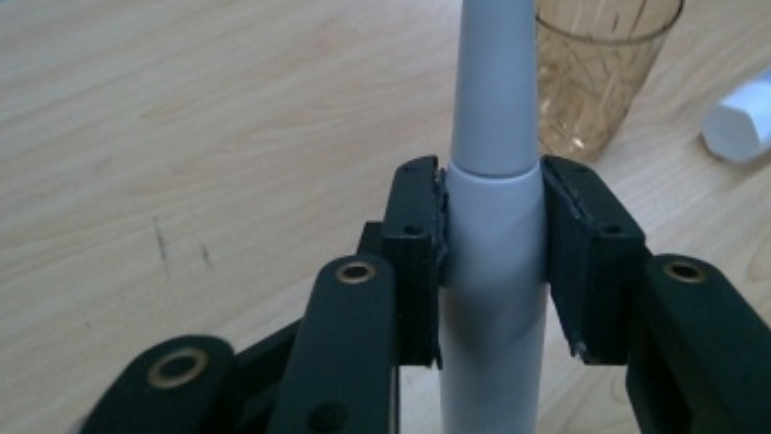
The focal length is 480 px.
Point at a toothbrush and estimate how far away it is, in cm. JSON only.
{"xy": [492, 194], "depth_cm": 8.8}
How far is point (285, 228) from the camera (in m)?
0.268
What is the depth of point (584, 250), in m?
0.077
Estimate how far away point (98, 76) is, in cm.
33.1
